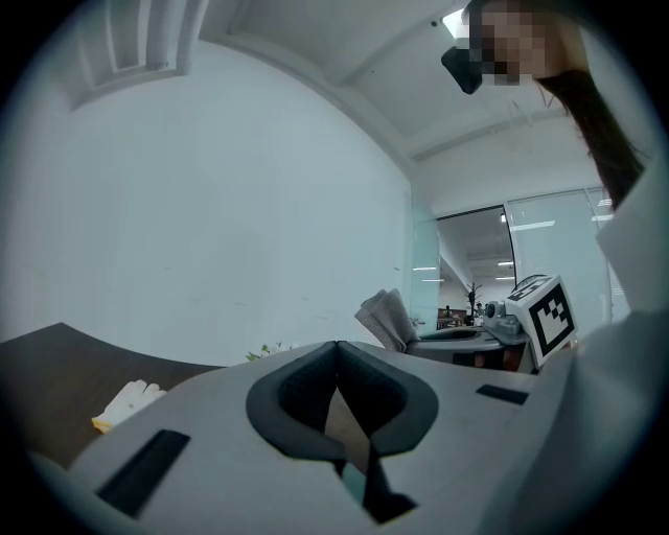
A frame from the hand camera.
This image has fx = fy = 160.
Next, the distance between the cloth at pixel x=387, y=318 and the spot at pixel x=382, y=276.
Best guess: 1011 mm.

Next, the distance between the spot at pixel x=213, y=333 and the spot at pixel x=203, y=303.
Best guess: 119 mm.

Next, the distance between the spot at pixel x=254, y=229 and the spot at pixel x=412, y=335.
Best guess: 664 mm.

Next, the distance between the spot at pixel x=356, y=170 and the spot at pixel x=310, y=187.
Best guess: 501 mm.

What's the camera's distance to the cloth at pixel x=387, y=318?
About 161 mm.

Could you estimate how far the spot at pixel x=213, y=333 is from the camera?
Somewhere near 476 mm.

